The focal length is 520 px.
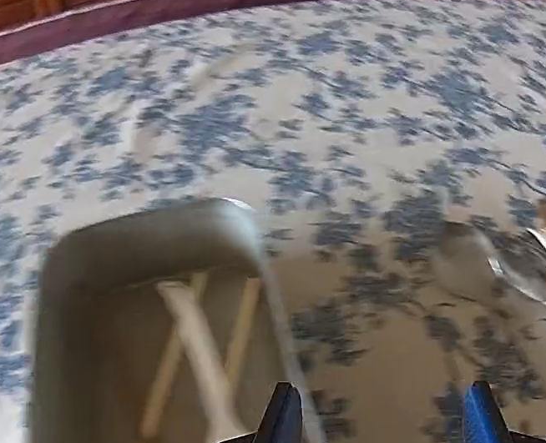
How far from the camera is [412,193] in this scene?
0.352 m

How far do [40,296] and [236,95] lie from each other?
290mm

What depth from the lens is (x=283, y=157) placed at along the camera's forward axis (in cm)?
39.2

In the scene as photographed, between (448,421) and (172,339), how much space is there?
0.505 feet

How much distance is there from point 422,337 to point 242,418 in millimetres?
106

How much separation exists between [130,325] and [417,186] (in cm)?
21.6

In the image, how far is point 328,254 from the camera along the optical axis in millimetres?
316

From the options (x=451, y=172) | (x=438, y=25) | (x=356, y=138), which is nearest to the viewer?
(x=451, y=172)

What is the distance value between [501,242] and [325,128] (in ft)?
0.586

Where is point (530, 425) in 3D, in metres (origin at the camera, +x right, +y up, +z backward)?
(0.125, -0.102, -0.217)

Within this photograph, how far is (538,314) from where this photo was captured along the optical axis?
265mm

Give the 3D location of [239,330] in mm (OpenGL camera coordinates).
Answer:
(-19, -59, -277)

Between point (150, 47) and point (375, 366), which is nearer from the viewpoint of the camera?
point (375, 366)

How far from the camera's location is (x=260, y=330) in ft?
0.905

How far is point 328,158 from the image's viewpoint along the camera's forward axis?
1.272 ft

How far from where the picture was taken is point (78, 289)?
285mm

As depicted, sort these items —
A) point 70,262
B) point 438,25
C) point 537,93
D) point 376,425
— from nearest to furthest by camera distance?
1. point 376,425
2. point 70,262
3. point 537,93
4. point 438,25

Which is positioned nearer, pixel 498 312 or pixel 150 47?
pixel 498 312

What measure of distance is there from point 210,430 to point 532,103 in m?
0.407

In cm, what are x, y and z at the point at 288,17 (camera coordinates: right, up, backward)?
(1.0, 25.8, -61.9)

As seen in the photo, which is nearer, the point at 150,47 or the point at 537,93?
the point at 537,93

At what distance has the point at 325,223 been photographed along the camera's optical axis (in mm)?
337

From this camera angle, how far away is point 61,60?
23.71 inches
